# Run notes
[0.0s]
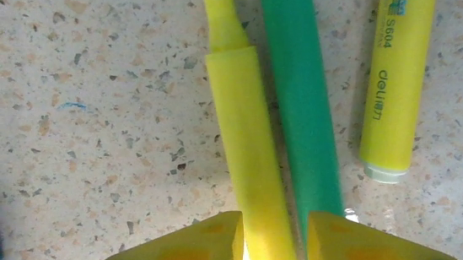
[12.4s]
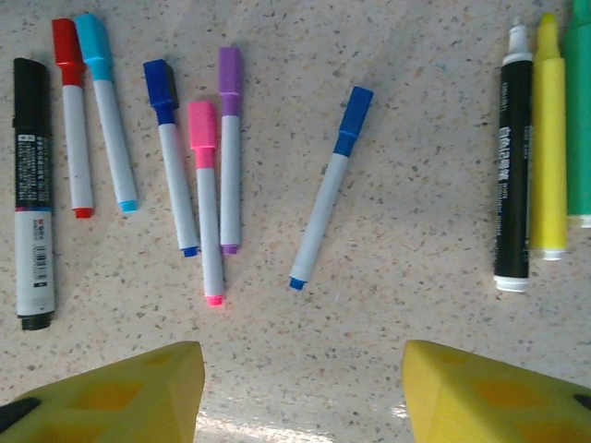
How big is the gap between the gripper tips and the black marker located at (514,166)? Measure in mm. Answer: 146 millimeters
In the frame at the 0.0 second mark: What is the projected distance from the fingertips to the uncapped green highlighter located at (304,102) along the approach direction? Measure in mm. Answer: 15 millimeters
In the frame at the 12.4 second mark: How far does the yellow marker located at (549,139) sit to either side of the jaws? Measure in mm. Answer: Right 120 millimeters
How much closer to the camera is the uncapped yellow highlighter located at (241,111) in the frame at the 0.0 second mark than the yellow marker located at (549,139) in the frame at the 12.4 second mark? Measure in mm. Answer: 82 millimeters
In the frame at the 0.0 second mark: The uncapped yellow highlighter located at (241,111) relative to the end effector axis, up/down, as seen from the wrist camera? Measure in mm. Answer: Up 30 millimeters
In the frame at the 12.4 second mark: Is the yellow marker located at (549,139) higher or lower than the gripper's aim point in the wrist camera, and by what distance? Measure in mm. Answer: Up 33 millimeters
